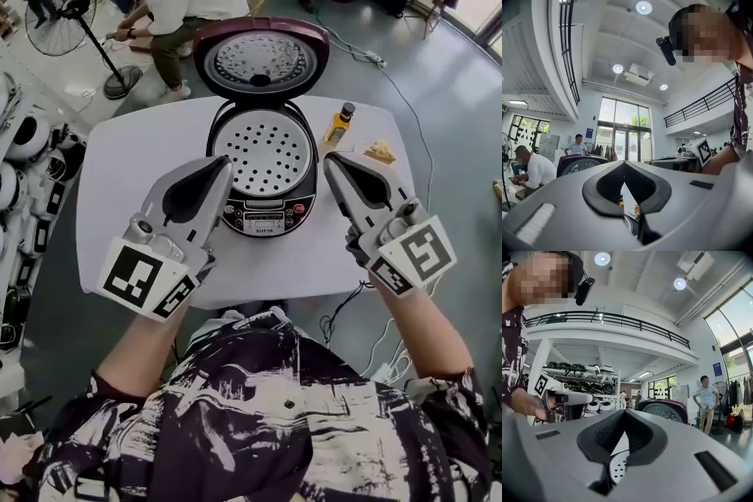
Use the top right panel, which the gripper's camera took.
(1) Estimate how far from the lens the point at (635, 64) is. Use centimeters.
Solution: Approx. 324.3 cm
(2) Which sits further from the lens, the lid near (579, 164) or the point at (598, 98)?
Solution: The point at (598, 98)
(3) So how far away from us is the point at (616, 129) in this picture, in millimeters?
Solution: Approx. 4153 mm
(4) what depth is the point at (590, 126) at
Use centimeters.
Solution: Approx. 335.8 cm
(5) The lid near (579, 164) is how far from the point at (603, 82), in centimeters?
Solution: Approx. 512.0 cm
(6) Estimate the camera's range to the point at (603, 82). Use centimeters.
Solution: Approx. 420.8 cm
